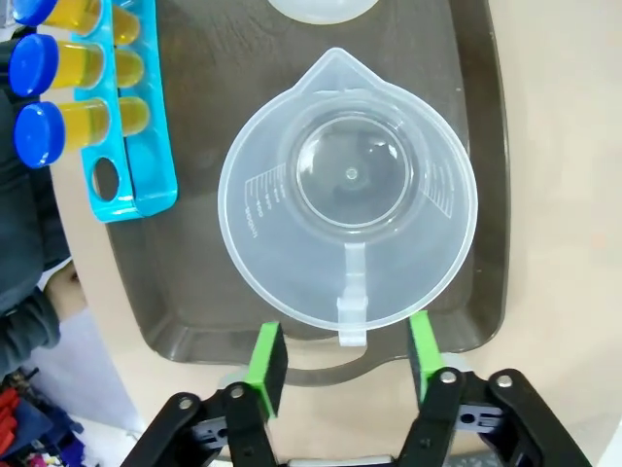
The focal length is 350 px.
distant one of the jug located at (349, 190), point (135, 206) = jug located at (349, 190)
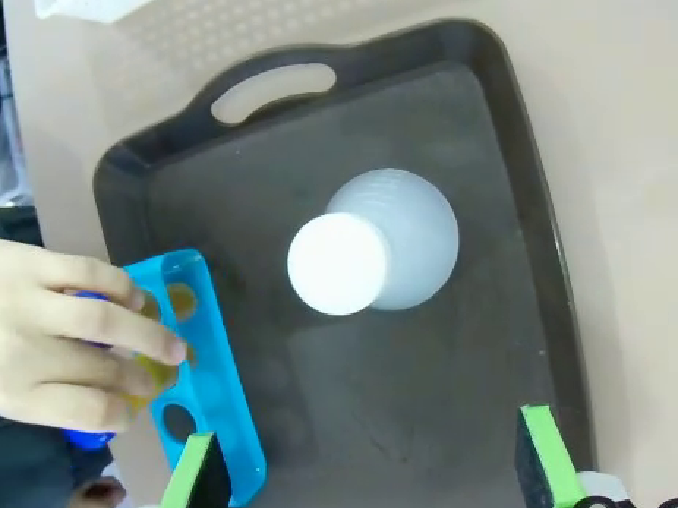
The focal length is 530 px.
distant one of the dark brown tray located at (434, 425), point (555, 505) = dark brown tray located at (434, 425)
